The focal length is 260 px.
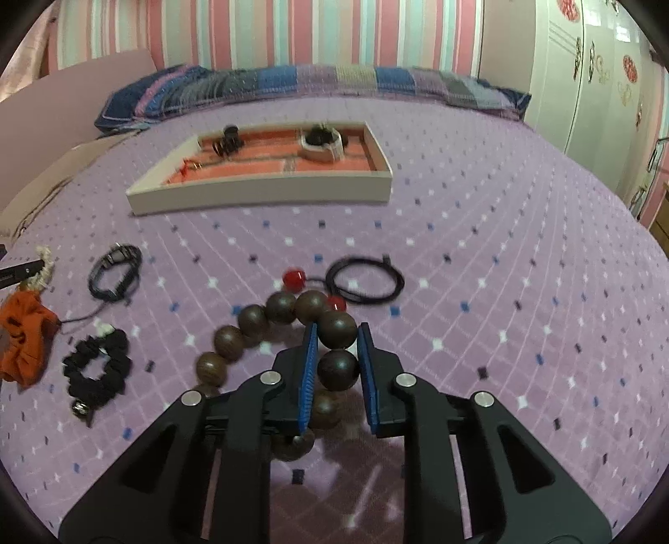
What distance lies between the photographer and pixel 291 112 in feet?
2.06

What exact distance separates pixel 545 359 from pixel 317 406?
16.4 centimetres

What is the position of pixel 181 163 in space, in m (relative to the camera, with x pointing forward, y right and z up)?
(0.372, -0.268, 0.182)

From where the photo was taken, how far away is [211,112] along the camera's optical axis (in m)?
0.78

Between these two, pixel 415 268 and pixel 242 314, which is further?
pixel 415 268

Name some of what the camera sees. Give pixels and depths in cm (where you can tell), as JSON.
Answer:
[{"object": "white jewelry tray", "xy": [259, 195], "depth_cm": 26.0}, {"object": "white band", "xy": [325, 150]}, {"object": "patchwork pillow", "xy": [293, 84], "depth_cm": 84.9}, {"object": "black cord bracelet", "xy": [115, 272]}, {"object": "brown wooden bead bracelet", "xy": [251, 322]}, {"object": "red-bead hair tie", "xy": [295, 280]}]

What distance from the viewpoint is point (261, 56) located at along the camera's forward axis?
3.918ft

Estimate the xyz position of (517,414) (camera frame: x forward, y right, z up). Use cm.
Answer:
(10.7, 11.0, -8.9)

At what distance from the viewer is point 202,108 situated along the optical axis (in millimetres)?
857

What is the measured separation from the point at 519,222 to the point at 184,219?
0.40 meters

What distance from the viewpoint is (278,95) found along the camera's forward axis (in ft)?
2.82

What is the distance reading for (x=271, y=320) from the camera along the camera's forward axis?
140 mm

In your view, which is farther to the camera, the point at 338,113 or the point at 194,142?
the point at 338,113

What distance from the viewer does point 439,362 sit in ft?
0.46

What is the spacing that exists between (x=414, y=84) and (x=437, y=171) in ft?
2.76

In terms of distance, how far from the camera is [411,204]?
10.68 inches

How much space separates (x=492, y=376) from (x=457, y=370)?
0.03 metres

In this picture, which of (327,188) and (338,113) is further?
(338,113)
